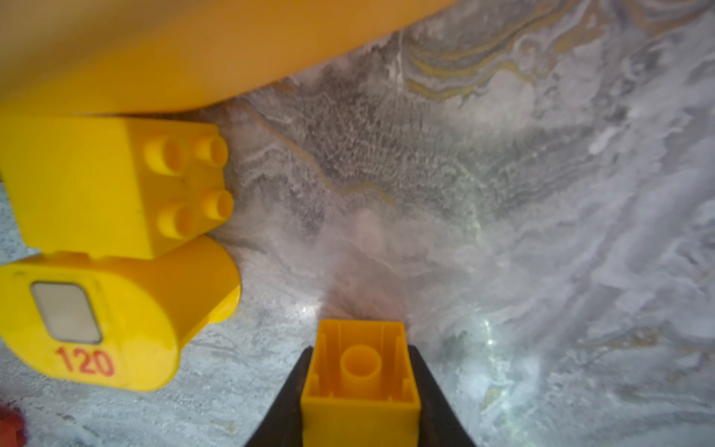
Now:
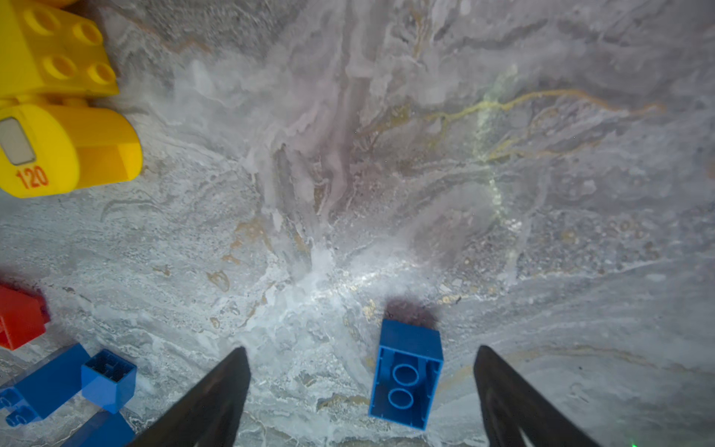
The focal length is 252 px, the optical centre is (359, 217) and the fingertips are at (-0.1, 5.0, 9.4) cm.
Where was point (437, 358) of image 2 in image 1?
out of view
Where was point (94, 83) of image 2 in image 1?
[206, 221]
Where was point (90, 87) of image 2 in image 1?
[203, 230]
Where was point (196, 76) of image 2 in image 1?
[360, 228]
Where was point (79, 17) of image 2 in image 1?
[204, 126]
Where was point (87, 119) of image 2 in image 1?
[187, 274]
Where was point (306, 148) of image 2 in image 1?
[496, 342]
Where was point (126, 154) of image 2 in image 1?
[222, 305]
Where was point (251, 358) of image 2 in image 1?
out of view
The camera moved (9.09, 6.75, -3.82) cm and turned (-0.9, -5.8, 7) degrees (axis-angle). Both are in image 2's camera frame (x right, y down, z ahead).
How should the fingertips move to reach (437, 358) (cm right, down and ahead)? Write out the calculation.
Match in image 1: out of view, so can't triangulate
Depth ≈ 12.1 cm
Right of the camera ≈ 3.8 cm
Down from the camera ≈ 6.4 cm
From the fingertips = (right, down, depth) - fingertips = (3.8, 6.4, 12.1) - (-0.1, 5.0, 9.4) = (3.9, 1.4, 2.7) cm
Between the fingers? no
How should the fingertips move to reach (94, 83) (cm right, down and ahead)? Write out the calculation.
Match in image 1: (206, 221)
Lens distortion: small
Without the rotation = (206, 221) rotated by (0.9, 5.8, -7) degrees = (240, 233)
Shift in y = 233 - 83 = 150 px
Pixels from centre = 233 - 217 = 16 px
Depth = (focal length × move down - pixels from centre × move ahead) / shift = (252 × 6.75 - 16 × (-3.82)) / 150 = (1701 - (-61.12)) / 150 = 1762.12 / 150 = 11.7 cm
Right of the camera ≈ -12.4 cm
Down from the camera ≈ -5.8 cm
From the fingertips = (right, down, depth) - fingertips = (-12.4, -5.8, 11.7) - (-0.1, 5.0, 9.4) = (-12.3, -10.8, 2.3) cm
Between the fingers? no
